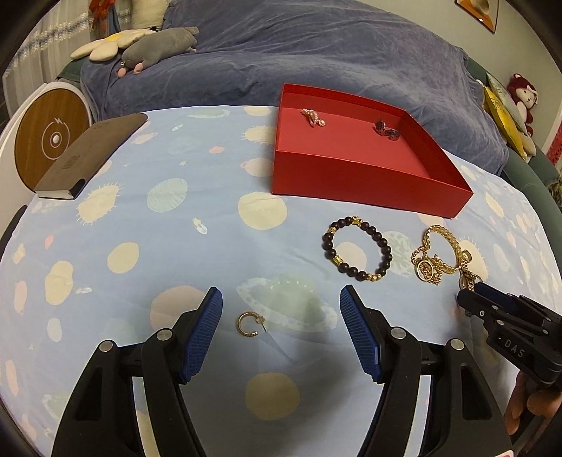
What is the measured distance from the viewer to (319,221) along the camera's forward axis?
0.196 meters

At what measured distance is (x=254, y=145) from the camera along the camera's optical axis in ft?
0.855

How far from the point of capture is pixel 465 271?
0.177 m

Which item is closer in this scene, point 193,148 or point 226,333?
point 226,333

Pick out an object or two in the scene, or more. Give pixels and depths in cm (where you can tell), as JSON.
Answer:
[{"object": "small gold hoop earring", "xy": [248, 324]}, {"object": "blue-covered sofa", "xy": [299, 60], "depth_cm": 66.9}, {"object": "brown notebook", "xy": [93, 155]}, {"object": "red tray", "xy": [365, 183], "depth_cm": 19.2}, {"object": "light blue planet-print cloth", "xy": [158, 229], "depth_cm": 17.4}, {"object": "dark ring", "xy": [385, 129]}]

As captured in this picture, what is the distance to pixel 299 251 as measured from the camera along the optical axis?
0.575 feet

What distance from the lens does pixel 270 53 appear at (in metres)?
0.758

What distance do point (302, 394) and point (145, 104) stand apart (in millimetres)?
1010

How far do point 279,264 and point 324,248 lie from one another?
0.041 m

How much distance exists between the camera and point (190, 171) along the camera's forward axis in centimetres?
22.1

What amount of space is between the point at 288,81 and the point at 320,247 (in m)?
0.710

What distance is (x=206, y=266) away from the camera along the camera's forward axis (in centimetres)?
15.9

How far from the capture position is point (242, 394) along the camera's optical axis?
0.108 meters

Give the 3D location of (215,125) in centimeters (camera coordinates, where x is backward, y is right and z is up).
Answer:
(-28.8, -10.1, 16.7)

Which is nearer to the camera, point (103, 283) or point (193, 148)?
point (103, 283)

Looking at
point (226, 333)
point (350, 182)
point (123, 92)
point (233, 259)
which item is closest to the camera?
point (226, 333)

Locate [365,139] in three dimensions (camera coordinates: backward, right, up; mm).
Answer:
(-308, 134, 156)

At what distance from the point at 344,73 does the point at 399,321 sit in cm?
83.8
